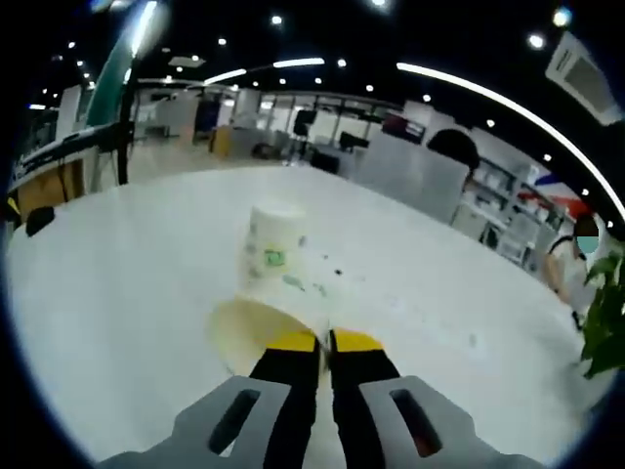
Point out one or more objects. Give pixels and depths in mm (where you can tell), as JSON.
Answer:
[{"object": "table", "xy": [118, 263]}, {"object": "upturned cup", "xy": [274, 243], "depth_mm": 169}]

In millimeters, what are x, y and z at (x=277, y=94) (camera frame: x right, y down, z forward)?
(-1187, -3813, 4457)

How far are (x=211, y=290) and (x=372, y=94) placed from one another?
572.5 centimetres

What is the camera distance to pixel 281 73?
4.196 metres

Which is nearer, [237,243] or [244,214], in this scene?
[237,243]

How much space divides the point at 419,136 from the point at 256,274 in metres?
2.945

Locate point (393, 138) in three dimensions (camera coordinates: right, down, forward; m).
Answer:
(0.305, -0.431, 0.788)

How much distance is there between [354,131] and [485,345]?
5672mm

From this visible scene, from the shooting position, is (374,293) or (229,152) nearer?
(374,293)

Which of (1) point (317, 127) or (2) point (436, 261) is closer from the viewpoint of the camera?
(2) point (436, 261)

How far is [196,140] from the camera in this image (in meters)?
4.597

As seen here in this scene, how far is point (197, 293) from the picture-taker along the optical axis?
168 millimetres

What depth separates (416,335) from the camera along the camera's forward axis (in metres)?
0.189

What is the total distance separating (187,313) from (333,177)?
2.615 feet

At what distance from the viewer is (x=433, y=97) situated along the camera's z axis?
339.7 cm

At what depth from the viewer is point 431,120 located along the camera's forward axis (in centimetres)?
377.7

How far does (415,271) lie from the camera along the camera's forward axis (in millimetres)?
315

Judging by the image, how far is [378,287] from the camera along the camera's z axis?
0.254 m
